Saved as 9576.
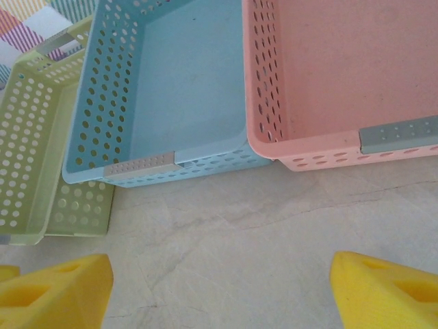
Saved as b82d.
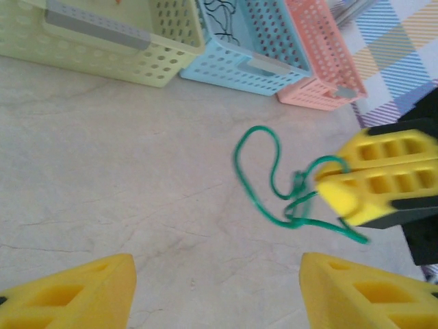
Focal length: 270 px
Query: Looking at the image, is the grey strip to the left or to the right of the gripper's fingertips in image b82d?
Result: left
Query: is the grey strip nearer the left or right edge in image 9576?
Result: right
